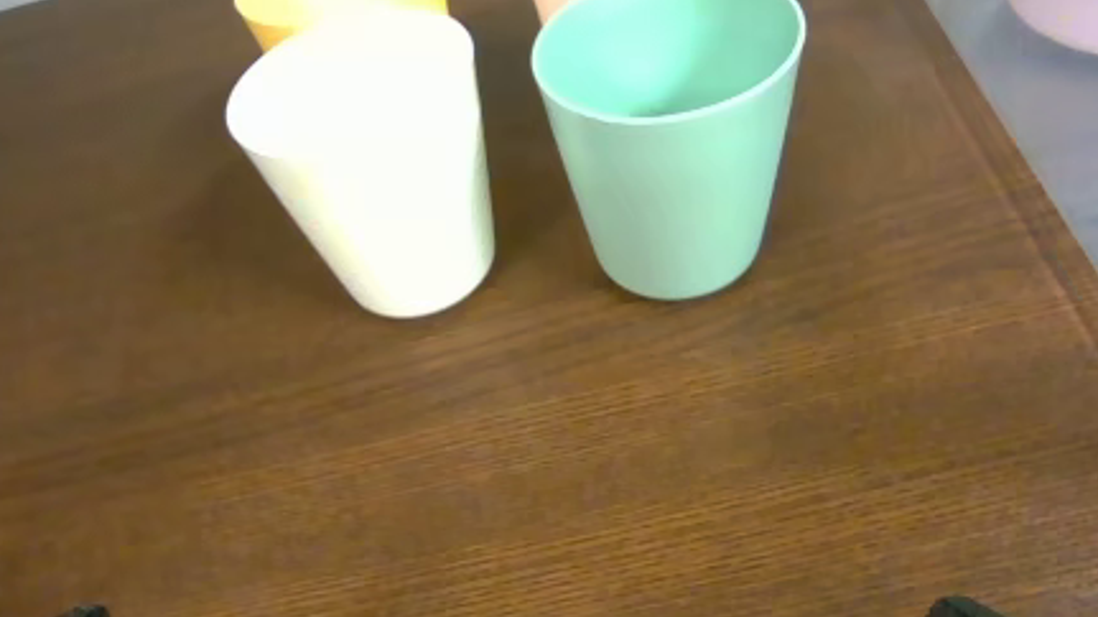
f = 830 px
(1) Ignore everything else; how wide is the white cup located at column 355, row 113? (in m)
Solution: 0.067 metres.
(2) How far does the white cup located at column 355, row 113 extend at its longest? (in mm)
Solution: 97 millimetres.
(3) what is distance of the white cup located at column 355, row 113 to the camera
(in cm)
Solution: 28.2 centimetres.
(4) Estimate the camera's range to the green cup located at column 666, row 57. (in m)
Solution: 0.272 metres.
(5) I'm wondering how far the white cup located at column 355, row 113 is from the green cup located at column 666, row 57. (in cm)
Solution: 10.6 centimetres.
